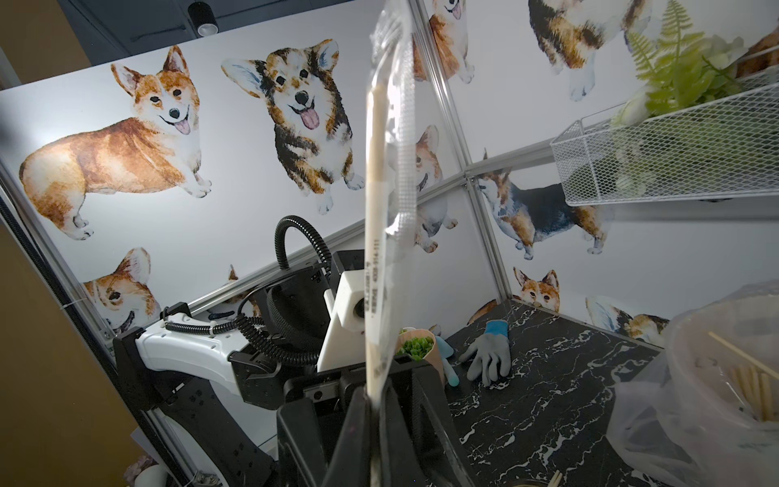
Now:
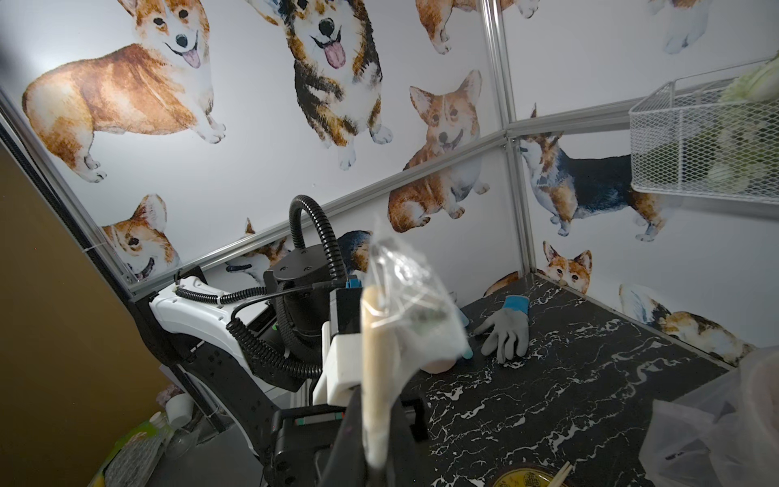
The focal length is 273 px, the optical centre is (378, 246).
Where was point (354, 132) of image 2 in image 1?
[330, 180]
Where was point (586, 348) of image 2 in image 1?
[563, 360]
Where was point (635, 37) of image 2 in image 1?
[548, 91]
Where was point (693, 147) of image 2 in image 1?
[600, 164]
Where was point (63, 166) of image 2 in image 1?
[51, 226]
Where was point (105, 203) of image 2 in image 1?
[89, 260]
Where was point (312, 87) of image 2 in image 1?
[290, 145]
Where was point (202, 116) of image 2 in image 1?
[190, 174]
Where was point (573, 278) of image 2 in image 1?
[545, 298]
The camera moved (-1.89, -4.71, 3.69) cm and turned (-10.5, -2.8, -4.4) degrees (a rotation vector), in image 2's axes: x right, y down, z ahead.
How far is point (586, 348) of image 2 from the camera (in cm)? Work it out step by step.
Same point in image 1: (563, 360)
Lens distortion: small, but non-square pixels can throw off triangulation
Estimated depth: about 58.2 cm
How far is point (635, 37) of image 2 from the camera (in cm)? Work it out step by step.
Same point in image 1: (548, 91)
Lens distortion: small, but non-square pixels can throw off triangulation
Estimated depth: about 44.8 cm
